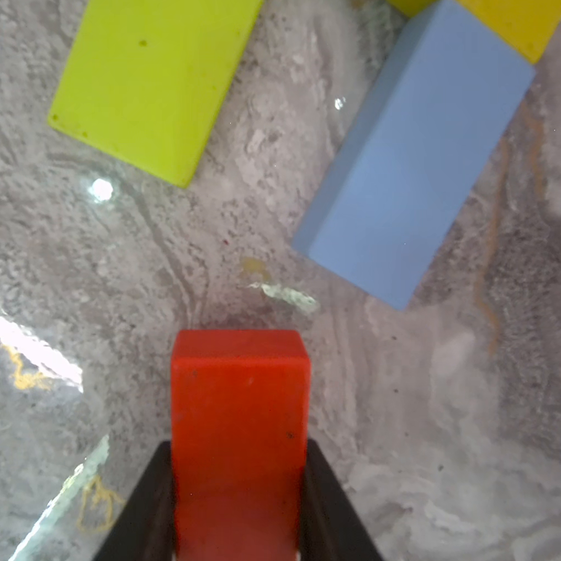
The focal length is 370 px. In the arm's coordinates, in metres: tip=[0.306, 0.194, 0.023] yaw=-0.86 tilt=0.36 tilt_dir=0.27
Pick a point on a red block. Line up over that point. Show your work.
Red block: at (239, 384)
Spot straight below the gripper: (235, 463)
Gap right in the picture ≈ -0.002 m
Gap up in the picture ≈ 0.027 m
Picture right, in the arm's axes = (cos(yaw), sin(yaw)) = (cos(-0.86), sin(-0.86)) = (0.652, -0.758)
Picture up, in the arm's axes = (-sin(yaw), cos(yaw)) = (0.758, 0.652)
Move = gap right × picture right + gap up × picture up = -0.002 × (0.652, -0.758) + 0.027 × (0.758, 0.652) = (0.019, 0.019) m
Target = tip + move = (0.306, 0.194) + (0.019, 0.019) = (0.325, 0.213) m
Distance to move = √(0.019² + 0.019²) = 0.027 m
Lined up already (within 0.02 m)? 0.027 ≥ 0.02, so no
